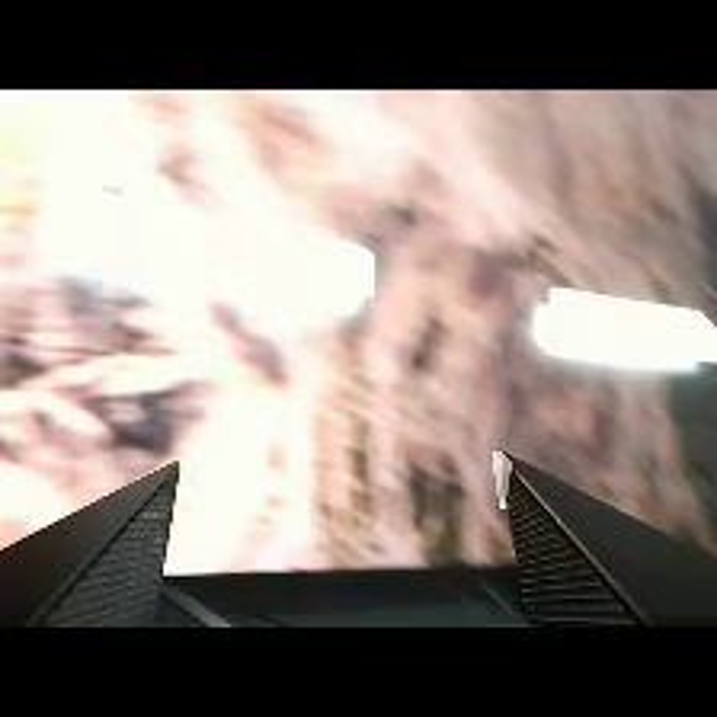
Of pixel (270, 561) and pixel (65, 168), the one with the larger depth is pixel (270, 561).
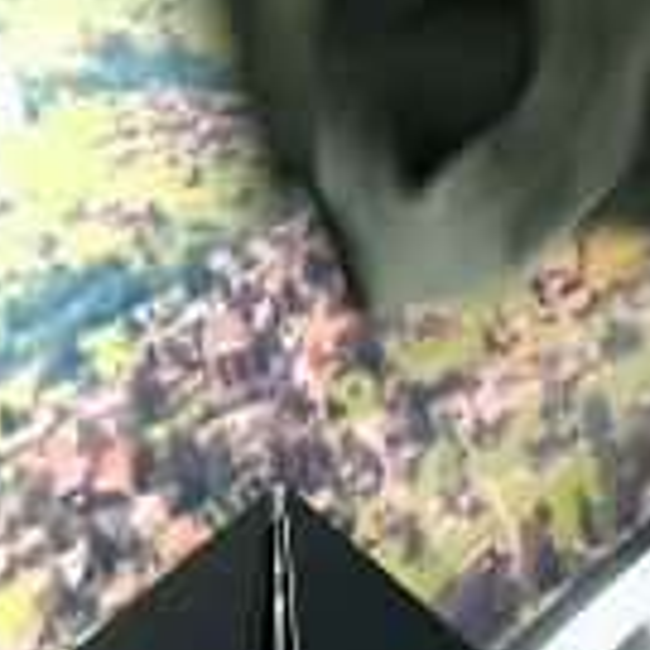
Of pixel (146, 243) and pixel (647, 286), the one with the larger depth is pixel (647, 286).
